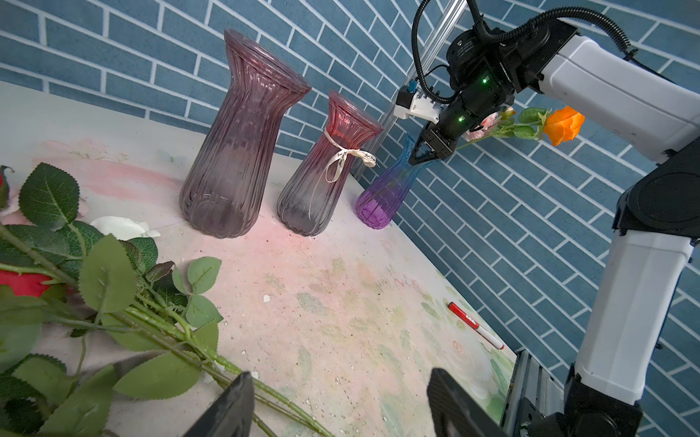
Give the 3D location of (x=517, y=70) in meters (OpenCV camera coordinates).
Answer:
(0.263, -0.234, 0.365)

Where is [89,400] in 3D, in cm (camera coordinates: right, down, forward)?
(-17.2, 10.2, 16.6)

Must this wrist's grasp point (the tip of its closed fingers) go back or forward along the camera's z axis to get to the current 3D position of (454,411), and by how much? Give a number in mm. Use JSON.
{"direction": "back", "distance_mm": 22}

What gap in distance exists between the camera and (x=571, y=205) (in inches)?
22.52

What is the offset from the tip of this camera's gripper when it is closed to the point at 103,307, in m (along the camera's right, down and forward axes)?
(-0.165, -0.007, 0.077)

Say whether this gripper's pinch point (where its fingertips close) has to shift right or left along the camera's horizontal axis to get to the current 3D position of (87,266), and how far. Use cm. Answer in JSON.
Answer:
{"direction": "left", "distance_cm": 16.4}

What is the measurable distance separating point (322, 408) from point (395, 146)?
79.5 centimetres

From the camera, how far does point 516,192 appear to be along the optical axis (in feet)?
2.102

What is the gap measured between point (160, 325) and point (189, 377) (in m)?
0.047

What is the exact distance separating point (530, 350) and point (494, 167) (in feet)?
1.509

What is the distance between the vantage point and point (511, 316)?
0.660 m

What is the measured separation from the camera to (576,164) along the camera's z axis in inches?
22.20

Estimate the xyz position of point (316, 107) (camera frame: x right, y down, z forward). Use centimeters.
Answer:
(-6.8, -33.9, 67.9)

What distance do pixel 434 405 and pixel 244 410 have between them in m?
0.065

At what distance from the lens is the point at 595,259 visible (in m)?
0.551

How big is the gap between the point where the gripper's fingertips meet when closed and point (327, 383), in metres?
0.216

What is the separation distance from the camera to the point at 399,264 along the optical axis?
0.590 m

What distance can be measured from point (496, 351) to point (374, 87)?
74.3cm

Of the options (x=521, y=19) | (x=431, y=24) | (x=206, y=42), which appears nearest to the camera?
(x=206, y=42)

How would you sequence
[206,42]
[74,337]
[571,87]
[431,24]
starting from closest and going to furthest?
[74,337] → [571,87] → [206,42] → [431,24]

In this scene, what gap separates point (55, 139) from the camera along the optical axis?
317 mm

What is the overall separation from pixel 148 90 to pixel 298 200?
336 millimetres

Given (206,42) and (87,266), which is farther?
(206,42)

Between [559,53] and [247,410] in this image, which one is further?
[559,53]

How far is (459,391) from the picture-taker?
3.10 inches

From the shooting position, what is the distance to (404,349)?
391 millimetres

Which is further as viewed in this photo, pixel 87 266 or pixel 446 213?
pixel 446 213
